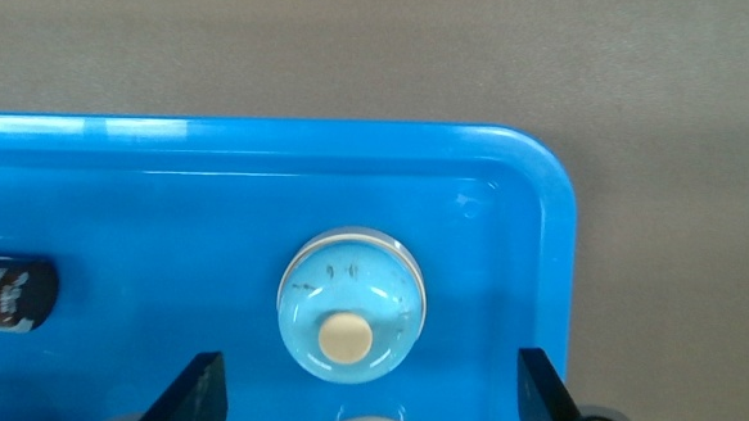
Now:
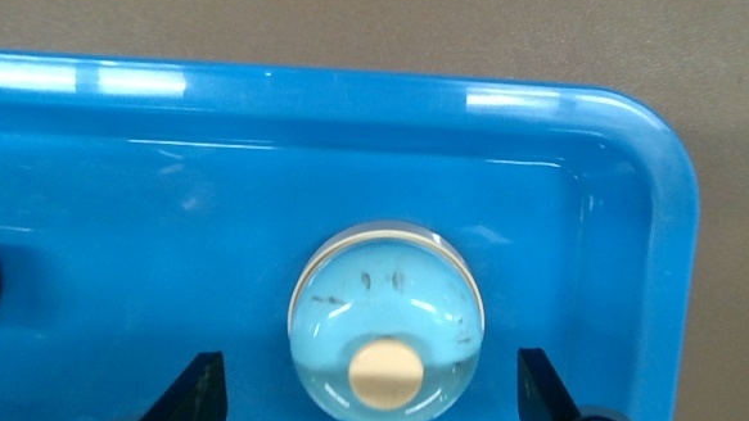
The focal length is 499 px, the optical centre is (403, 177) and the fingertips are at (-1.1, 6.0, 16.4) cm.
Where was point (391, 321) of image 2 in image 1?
[349, 300]
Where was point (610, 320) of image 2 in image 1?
[518, 292]
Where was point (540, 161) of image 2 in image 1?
[464, 176]
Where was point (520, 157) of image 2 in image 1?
[450, 174]
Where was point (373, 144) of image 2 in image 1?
[336, 169]
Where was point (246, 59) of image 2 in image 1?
[234, 111]
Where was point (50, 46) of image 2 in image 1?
[91, 102]
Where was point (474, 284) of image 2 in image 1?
[416, 271]
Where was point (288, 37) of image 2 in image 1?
[271, 89]
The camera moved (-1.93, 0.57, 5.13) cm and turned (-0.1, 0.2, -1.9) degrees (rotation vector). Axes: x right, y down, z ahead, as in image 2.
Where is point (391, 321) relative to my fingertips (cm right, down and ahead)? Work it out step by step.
Same point in image 1: (349, 300)
Lens distortion: small
With the camera's turn undone = (349, 300) rotated by (0.1, -0.2, 1.9) degrees = (343, 297)
Parallax in x = 343 - 391 = -48 px
Pixels from centre = 343 - 403 = -60 px
Depth = (focal length * move right - pixels from centre * move ahead) / parallax = (499 * (-1.93) - (-60) * 5.13) / (-48) = (-963.07 - (-307.8)) / (-48) = -655.27 / (-48) = 13.7 cm
Right of the camera = (x - centre x) * depth / focal length = (391 - 403) * 13.7 / 499 = -0.3 cm
Down from the camera = (y - centre y) * depth / focal length = (321 - 177) * 13.7 / 499 = 4.0 cm
Offset = (right, down, depth) - fingertips = (-0.3, 4.0, 13.7) - (-1.1, 6.0, 16.4) = (0.8, -2.0, -2.7) cm
Between the fingers? no
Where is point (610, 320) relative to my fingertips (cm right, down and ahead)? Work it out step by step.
Same point in image 1: (518, 292)
Lens distortion: small
With the camera's turn undone = (518, 292) rotated by (0.1, -0.2, 1.9) degrees = (512, 295)
Parallax in x = 512 - 610 = -98 px
Pixels from centre = 512 - 403 = 109 px
Depth = (focal length * move right - pixels from centre * move ahead) / parallax = (499 * (-1.93) - 109 * 5.13) / (-98) = (-963.07 - 559.17) / (-98) = -1522.24 / (-98) = 15.5 cm
Right of the camera = (x - centre x) * depth / focal length = (610 - 403) * 15.5 / 499 = 6.4 cm
Down from the camera = (y - centre y) * depth / focal length = (320 - 177) * 15.5 / 499 = 4.4 cm
Offset = (right, down, depth) - fingertips = (6.4, 4.4, 15.5) - (-1.1, 6.0, 16.4) = (7.5, -1.6, -0.9) cm
Between the fingers? no
